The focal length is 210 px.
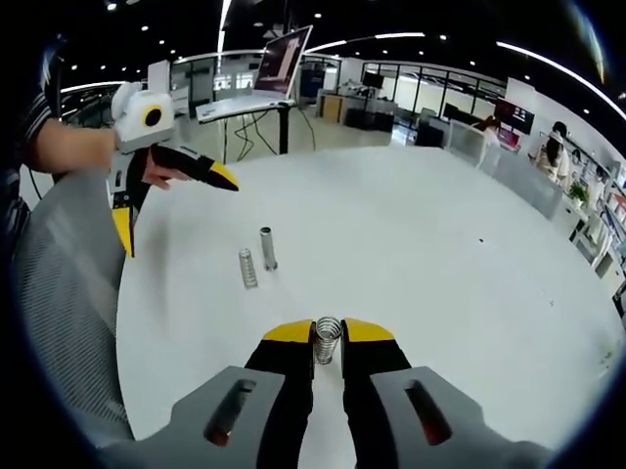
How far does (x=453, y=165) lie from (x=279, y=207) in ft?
2.437

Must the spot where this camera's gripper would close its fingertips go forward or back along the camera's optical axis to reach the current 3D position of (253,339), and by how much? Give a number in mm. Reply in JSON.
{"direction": "forward", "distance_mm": 45}

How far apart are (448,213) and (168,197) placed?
1.965 ft

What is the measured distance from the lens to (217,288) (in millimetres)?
210

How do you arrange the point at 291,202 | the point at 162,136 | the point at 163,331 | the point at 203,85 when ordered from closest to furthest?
the point at 163,331, the point at 162,136, the point at 291,202, the point at 203,85

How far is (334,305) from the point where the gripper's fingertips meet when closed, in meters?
0.087

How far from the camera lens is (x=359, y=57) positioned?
4294mm

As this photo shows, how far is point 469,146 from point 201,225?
2.214 metres

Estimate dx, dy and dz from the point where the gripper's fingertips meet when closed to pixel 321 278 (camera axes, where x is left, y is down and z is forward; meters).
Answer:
(0.003, -0.006, 0.111)

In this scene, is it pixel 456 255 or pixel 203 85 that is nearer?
pixel 456 255

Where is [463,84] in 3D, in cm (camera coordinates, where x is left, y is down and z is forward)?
(-354.0, -365.8, 323.6)

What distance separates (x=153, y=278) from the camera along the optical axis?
20.2cm

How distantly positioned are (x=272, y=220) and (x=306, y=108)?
18.323ft

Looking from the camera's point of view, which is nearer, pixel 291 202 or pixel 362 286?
pixel 362 286

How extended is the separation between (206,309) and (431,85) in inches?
240.20

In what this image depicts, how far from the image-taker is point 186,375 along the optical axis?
0.413 ft

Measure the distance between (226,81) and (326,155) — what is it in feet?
17.412

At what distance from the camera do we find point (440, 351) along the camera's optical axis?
164mm

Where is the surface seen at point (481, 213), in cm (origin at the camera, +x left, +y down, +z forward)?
(-40.3, -4.5, 40.5)

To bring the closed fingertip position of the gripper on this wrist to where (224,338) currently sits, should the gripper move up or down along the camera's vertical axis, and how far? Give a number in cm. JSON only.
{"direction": "down", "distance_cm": 4.2}

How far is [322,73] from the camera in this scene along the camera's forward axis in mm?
4430

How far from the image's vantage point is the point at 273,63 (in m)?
0.516

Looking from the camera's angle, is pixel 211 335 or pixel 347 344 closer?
pixel 347 344

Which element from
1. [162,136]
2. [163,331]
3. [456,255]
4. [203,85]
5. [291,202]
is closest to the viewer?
[163,331]

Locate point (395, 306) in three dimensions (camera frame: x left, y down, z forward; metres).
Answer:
(-0.083, 0.084, 0.211)

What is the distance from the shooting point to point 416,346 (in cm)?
17.1

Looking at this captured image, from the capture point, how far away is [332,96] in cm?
411.3
